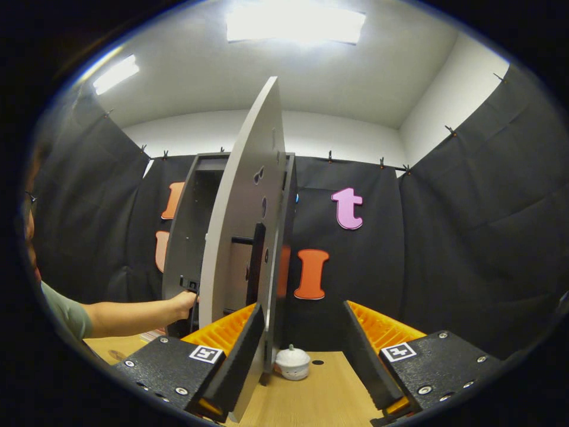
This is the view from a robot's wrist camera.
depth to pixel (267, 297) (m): 0.5
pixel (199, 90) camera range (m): 1.8
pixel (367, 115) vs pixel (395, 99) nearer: pixel (395, 99)
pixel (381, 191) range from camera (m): 1.2
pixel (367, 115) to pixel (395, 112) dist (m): 0.4
